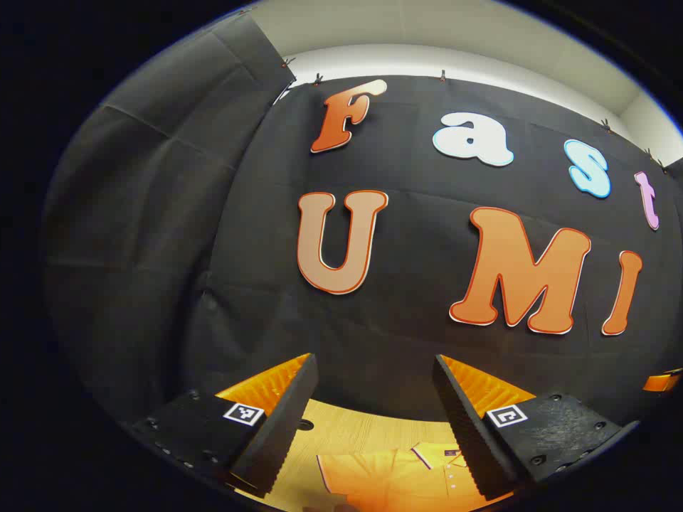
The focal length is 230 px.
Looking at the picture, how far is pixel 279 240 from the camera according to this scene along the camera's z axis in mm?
668

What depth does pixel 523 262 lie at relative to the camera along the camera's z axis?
41.1 cm

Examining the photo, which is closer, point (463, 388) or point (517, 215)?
point (463, 388)

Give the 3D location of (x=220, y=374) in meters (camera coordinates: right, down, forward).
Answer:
(-0.447, 0.454, 0.611)

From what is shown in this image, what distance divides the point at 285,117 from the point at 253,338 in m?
0.905

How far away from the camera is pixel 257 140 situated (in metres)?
0.718

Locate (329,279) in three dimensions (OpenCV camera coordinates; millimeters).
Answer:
(-34, 72, 609)

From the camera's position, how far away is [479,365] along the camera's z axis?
0.432 m

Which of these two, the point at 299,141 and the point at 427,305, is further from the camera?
the point at 299,141

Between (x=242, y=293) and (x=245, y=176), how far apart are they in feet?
1.451

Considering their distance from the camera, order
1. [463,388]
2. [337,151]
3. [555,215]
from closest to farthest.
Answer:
[463,388], [555,215], [337,151]

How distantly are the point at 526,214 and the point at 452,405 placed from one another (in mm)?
562

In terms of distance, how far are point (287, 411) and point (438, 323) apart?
19.15 inches

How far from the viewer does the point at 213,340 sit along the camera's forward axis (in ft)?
2.071

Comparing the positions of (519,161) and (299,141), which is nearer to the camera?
(519,161)

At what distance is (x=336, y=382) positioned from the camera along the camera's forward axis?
565 mm

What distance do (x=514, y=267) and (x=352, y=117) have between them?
0.699 m

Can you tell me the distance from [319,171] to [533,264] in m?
0.664

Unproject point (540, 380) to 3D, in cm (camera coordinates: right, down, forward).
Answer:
(54.3, 41.1, 35.7)

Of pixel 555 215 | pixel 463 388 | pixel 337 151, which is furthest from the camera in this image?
pixel 337 151

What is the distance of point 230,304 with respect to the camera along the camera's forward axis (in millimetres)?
661

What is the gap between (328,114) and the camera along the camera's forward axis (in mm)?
670

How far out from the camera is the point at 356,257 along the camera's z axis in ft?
1.909
